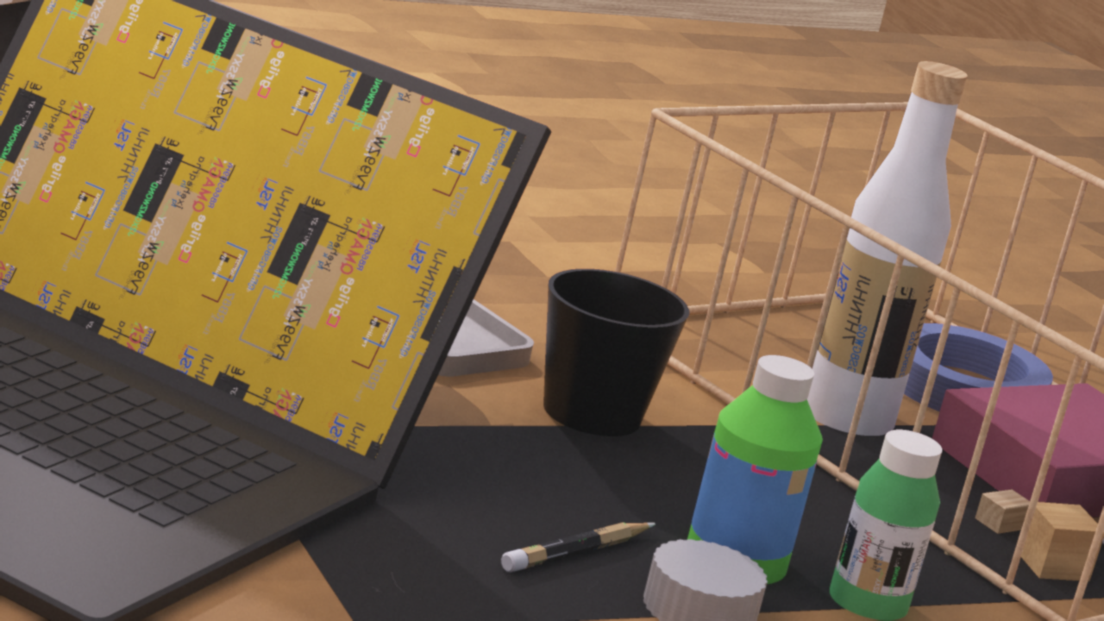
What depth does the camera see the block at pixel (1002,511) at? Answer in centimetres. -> approx. 141 cm
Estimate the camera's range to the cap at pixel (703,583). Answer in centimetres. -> approx. 122 cm
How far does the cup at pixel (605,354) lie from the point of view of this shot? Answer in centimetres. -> approx. 140 cm
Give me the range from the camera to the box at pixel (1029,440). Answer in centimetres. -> approx. 146 cm
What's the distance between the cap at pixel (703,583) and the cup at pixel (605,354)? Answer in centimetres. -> approx. 21 cm
